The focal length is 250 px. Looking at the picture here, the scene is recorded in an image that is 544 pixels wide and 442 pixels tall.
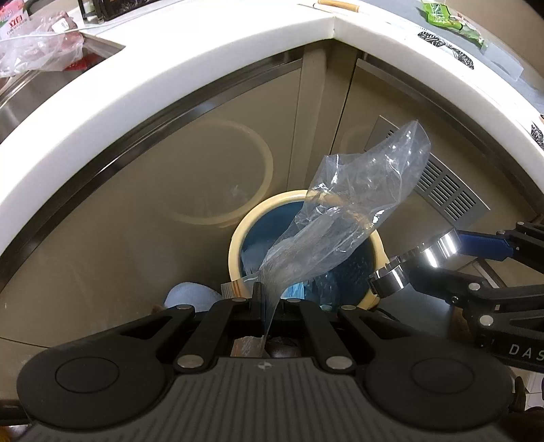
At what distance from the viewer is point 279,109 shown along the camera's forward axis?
1.099 ft

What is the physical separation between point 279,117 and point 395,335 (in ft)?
1.118

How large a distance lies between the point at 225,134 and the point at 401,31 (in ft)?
0.879

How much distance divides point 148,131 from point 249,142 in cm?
16.2

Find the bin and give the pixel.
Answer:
(272,231)

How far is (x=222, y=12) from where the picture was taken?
0.240 m

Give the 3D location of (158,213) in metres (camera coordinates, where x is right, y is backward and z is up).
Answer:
(-0.135, -0.299, 0.016)

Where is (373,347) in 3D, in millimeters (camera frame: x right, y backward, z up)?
(31, -62, -35)

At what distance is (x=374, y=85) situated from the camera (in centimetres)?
30.0

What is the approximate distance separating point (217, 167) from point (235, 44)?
0.168 m

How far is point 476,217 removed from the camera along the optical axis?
314 millimetres

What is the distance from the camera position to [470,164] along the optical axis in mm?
260

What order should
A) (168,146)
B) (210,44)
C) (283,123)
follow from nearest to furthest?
(210,44) → (168,146) → (283,123)

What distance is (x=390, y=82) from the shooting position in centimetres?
27.6

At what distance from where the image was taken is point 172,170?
0.880 feet

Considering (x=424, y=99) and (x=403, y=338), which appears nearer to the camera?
(x=403, y=338)

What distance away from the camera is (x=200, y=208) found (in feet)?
1.180

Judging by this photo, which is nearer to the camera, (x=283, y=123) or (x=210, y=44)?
(x=210, y=44)
